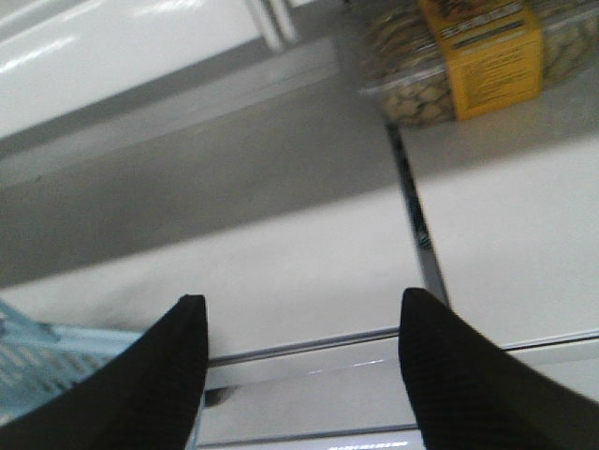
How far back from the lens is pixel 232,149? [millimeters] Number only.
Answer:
567
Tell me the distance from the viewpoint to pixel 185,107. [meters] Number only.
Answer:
0.608
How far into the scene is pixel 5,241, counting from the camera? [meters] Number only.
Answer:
0.662
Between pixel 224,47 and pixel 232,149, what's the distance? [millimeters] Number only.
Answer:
426
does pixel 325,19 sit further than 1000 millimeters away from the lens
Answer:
No.
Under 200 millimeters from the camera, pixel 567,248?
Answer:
No.
